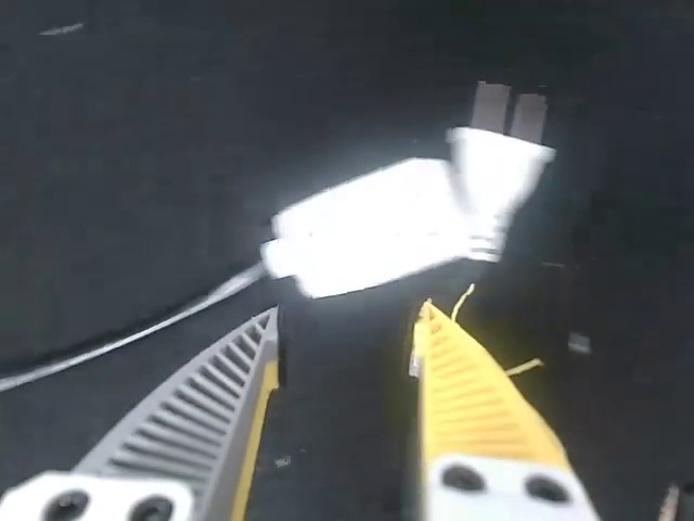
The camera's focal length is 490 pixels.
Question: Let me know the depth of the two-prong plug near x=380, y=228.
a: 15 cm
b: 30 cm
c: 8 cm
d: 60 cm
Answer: a

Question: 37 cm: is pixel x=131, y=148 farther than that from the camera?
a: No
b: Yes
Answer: a

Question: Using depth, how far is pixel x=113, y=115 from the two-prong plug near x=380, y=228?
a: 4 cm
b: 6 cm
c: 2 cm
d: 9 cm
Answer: d

